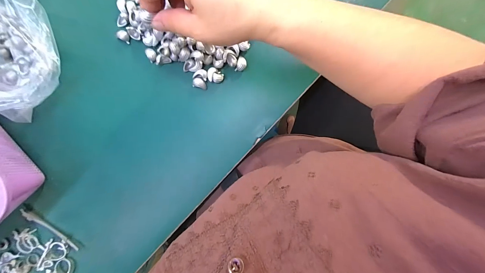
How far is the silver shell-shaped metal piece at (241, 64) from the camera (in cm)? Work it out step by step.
Edges: (241, 56), (241, 71)
Real size ≈ 2.0 cm
Apparent size = 71 - 56 = 15 px
Focal length ≈ 210 px
Depth = focal length * real size / apparent size = 210 * 2.0 / 15 = 28.0 cm
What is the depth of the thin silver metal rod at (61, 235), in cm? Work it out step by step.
Edges: (19, 209), (78, 247)
Real size ≈ 10.3 cm
Apparent size = sqrt((78 - 19)^2 + (247 - 209)^2) = 70 px
Depth = focal length * real size / apparent size = 210 * 10.3 / 70 = 30.9 cm
